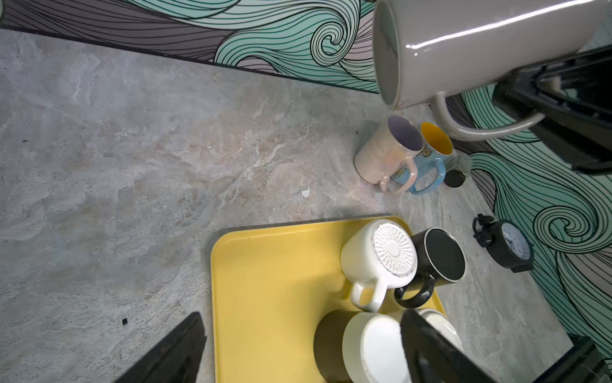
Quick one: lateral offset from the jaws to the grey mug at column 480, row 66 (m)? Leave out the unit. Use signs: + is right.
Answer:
0.122
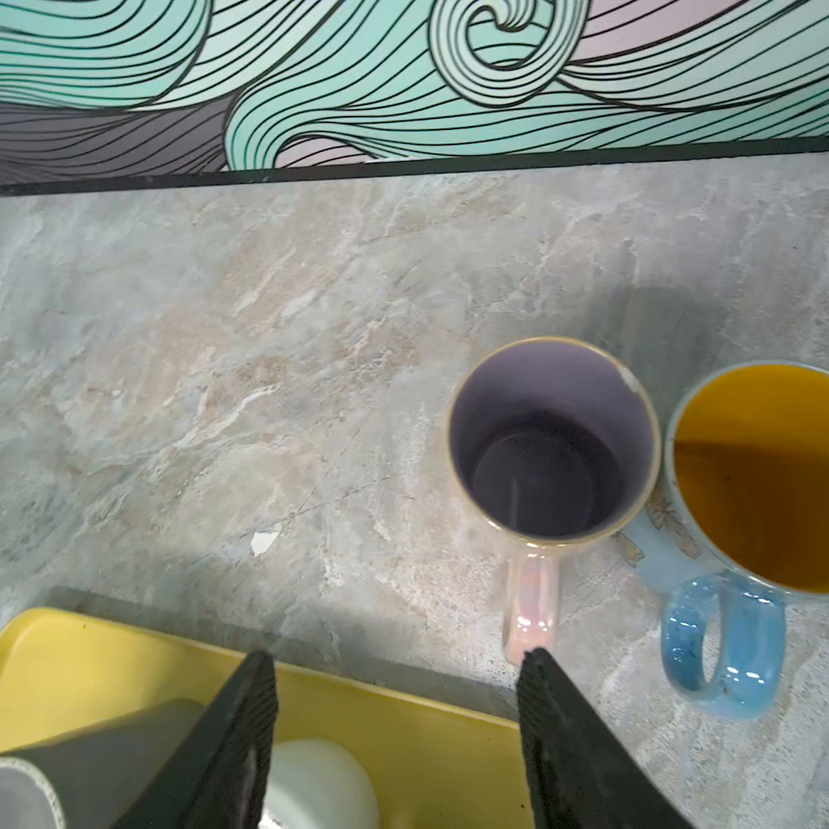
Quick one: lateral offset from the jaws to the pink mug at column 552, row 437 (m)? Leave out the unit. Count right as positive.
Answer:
0.105
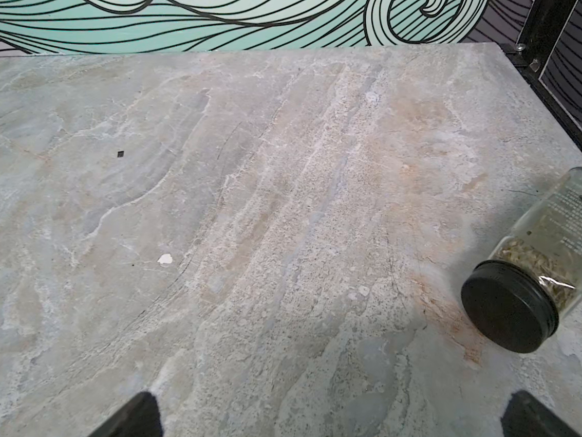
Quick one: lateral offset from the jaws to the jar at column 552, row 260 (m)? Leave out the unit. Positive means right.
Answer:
0.108
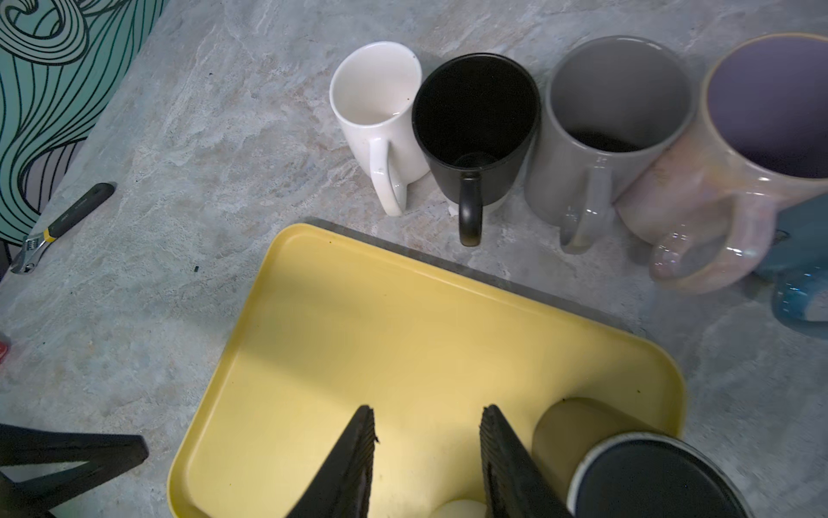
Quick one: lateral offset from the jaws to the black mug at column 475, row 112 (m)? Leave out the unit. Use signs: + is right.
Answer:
0.046
